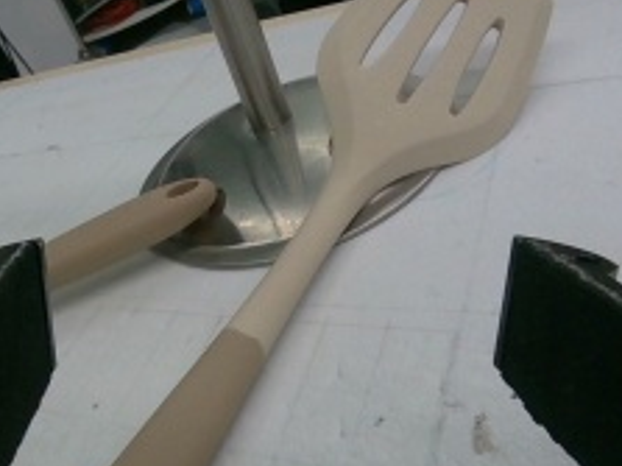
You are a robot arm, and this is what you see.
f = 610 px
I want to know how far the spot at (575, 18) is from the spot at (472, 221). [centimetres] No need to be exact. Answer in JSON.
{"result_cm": 15}
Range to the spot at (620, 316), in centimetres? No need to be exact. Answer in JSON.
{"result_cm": 8}
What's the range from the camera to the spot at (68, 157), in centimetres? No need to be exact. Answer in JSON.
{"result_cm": 36}
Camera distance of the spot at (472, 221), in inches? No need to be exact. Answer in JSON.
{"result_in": 8}
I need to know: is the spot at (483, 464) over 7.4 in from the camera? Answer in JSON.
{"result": false}
